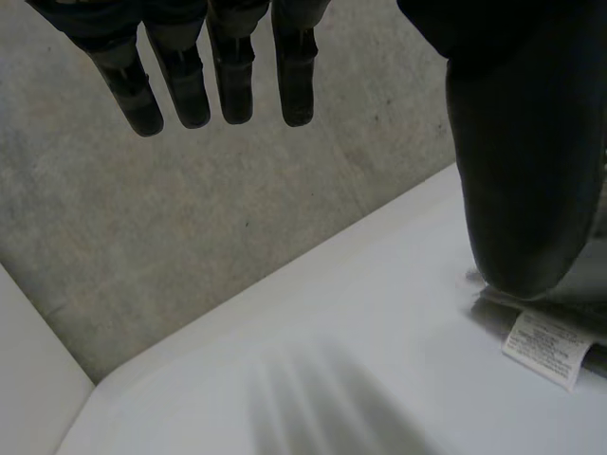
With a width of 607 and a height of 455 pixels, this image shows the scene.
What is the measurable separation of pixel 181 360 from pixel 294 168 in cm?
36.5

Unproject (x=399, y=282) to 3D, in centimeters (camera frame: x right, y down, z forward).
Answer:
(10.0, 5.4, 39.0)

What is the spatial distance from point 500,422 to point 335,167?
540mm

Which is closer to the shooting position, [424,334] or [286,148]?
[424,334]

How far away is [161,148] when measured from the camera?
2.013 ft

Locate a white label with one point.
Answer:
(545, 348)

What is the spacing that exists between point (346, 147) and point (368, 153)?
0.04m

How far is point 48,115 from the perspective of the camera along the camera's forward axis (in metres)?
0.57

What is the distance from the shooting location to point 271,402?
31.2 cm

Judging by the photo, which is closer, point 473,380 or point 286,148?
point 473,380

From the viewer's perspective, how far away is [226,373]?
0.40m

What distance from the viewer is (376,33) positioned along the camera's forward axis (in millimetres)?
677

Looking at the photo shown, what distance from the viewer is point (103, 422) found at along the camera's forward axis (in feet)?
1.49

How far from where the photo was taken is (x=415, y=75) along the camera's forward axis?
0.70 metres

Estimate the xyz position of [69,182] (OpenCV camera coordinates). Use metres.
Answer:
(-0.373, -0.077, 0.587)

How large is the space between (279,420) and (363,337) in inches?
3.86

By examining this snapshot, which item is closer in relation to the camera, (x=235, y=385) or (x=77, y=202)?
(x=235, y=385)

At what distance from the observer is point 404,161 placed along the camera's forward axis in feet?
2.36
